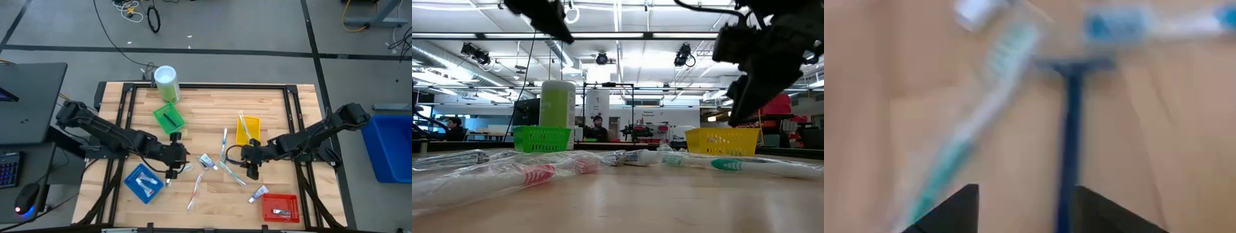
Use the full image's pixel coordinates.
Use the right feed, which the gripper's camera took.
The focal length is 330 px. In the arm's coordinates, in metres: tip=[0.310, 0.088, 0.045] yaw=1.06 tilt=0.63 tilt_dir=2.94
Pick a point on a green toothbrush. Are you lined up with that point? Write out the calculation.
Green toothbrush: at (971, 123)
Going straight down, the gripper lands at: (1045, 205)
Error right in the image ≈ -0.040 m
Error up in the image ≈ 0.044 m
Image right, in the arm's axes = (cos(yaw), sin(yaw)) = (cos(1.06), sin(1.06)) = (0.489, 0.872)
Image up, in the arm's axes = (-sin(yaw), cos(yaw)) = (-0.872, 0.489)
Move = error right * image right + error up * image up = -0.040 * (0.489, 0.872) + 0.044 * (-0.872, 0.489) = (-0.058, -0.013) m
Target = tip + move = (0.310, 0.088) + (-0.058, -0.013) = (0.252, 0.075) m
Length of the move = sqrt((-0.058)^2 + (-0.013)^2) = 0.059 m
Lined up (within 0.02 m)? 0.059 >= 0.02, so no
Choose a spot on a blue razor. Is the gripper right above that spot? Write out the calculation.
Blue razor: at (1068, 163)
Going straight down, the gripper lands at: (1045, 205)
Error right in the image ≈ 0.012 m
Error up in the image ≈ 0.021 m
Image right, in the arm's axes = (cos(yaw), sin(yaw)) = (cos(1.06), sin(1.06)) = (0.489, 0.872)
Image up, in the arm's axes = (-sin(yaw), cos(yaw)) = (-0.872, 0.489)
Move = error right * image right + error up * image up = 0.012 * (0.489, 0.872) + 0.021 * (-0.872, 0.489) = (-0.012, 0.021) m
Target = tip + move = (0.310, 0.088) + (-0.012, 0.021) = (0.298, 0.109) m
Length of the move = sqrt((-0.012)^2 + 0.021^2) = 0.024 m
Lined up (within 0.02 m)? 0.024 >= 0.02, so no
